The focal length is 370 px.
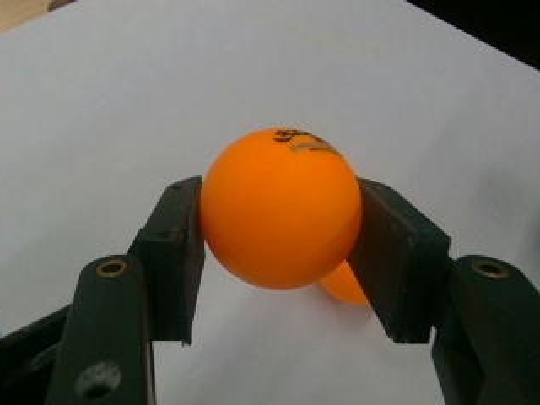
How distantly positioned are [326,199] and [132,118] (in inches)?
7.39

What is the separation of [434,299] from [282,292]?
0.125 meters

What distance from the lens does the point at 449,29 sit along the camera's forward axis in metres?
0.380

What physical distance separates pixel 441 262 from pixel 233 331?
128mm

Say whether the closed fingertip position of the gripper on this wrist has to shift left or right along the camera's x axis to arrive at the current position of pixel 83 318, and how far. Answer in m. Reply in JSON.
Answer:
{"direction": "left", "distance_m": 0.030}

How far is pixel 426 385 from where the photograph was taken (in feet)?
0.628

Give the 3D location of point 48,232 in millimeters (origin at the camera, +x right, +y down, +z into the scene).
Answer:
(-117, 16, 181)

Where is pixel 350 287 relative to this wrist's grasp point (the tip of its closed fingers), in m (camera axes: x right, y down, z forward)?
(0.039, 0.036, 0.071)

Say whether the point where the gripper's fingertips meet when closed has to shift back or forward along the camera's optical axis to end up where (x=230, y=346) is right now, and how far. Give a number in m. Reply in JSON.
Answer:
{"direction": "forward", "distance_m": 0.063}

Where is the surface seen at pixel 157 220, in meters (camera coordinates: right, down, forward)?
(-0.025, 0.004, 0.080)

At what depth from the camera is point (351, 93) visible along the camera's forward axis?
0.297 metres

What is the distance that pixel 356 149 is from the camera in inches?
10.49

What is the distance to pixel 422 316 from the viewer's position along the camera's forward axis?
81mm

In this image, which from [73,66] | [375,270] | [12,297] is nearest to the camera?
[375,270]

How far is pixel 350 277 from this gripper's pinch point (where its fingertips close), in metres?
0.086

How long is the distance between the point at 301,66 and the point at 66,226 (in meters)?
0.215

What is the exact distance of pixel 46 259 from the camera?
0.573 ft

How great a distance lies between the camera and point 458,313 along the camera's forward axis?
7.1cm

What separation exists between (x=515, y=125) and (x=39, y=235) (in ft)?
1.190

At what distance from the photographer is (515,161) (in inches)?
11.75

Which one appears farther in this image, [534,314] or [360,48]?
[360,48]

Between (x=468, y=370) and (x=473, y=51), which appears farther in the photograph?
(x=473, y=51)

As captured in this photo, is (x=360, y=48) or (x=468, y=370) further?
(x=360, y=48)

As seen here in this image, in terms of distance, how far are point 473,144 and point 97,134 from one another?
277 millimetres

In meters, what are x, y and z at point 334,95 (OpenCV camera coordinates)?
(0.050, -0.084, 0.291)

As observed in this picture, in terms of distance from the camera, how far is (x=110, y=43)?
0.861 ft

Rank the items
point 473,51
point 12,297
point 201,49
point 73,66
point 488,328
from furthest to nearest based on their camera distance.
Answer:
point 473,51, point 201,49, point 73,66, point 12,297, point 488,328
